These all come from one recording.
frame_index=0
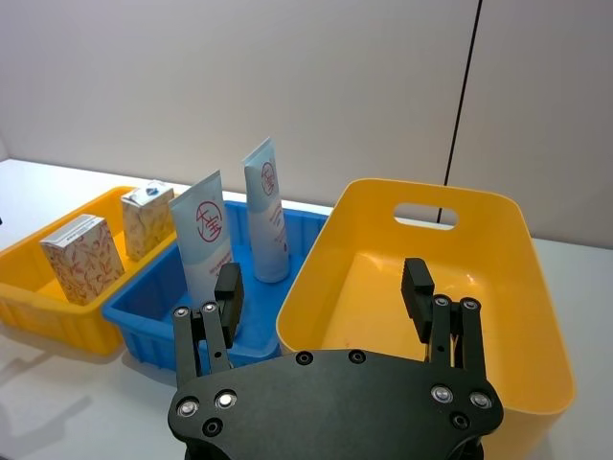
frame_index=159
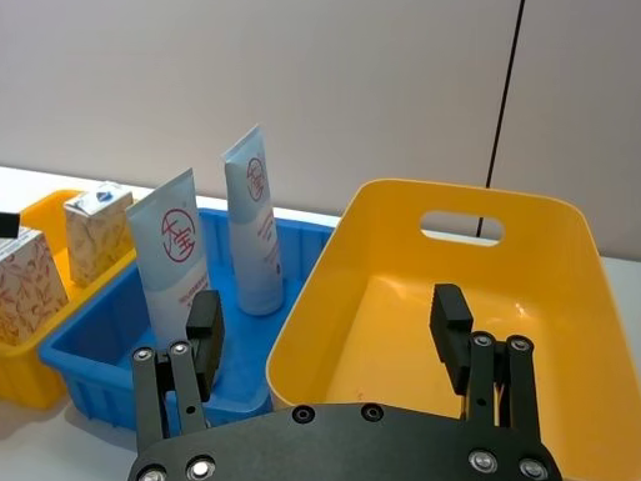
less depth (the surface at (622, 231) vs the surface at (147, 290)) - The surface at (147, 290)
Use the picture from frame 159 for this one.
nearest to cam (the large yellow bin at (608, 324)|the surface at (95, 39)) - The large yellow bin at (608, 324)
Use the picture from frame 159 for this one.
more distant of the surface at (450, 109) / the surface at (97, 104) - The surface at (97, 104)
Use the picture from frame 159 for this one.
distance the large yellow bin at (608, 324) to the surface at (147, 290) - 288 millimetres
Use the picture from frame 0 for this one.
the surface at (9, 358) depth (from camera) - 380 millimetres
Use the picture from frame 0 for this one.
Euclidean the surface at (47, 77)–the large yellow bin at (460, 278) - 796 millimetres
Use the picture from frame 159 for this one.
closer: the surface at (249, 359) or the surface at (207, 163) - The surface at (249, 359)
